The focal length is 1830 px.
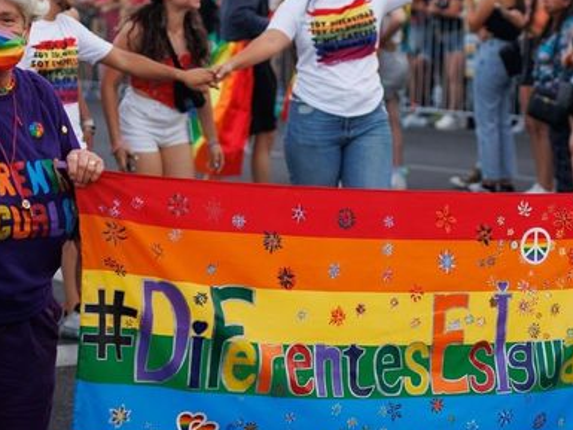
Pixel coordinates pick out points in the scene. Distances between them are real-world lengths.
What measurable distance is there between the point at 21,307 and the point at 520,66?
30.3 ft

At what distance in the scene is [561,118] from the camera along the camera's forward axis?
42.2ft

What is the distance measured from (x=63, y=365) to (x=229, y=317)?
332 cm

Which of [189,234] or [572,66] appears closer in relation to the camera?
[189,234]

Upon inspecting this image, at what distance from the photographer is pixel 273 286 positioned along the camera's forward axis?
546 cm

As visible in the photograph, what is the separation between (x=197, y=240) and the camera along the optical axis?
5.45 metres

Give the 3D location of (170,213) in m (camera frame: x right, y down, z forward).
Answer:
(-0.34, 0.00, 5.45)

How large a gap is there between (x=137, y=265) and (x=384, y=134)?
3717mm

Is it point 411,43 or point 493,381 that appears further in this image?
point 411,43

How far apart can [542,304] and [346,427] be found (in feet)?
2.49

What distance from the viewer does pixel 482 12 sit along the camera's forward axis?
13533 mm

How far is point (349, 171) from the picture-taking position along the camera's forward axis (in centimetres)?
899

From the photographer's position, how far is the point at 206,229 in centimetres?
545

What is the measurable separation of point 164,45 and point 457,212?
398 centimetres

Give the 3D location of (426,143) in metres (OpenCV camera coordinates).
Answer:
(1.37, -0.70, 17.91)

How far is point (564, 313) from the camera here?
18.8ft

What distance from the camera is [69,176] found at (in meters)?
5.19

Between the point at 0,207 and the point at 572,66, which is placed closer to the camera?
the point at 0,207

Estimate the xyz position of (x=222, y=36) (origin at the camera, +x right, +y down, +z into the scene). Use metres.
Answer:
(-0.42, -1.17, 12.09)

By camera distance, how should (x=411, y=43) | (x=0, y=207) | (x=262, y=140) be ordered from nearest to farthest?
(x=0, y=207) → (x=262, y=140) → (x=411, y=43)

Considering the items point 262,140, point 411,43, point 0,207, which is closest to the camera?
point 0,207

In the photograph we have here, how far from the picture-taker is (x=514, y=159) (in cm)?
1443

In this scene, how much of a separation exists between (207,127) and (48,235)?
15.0 feet
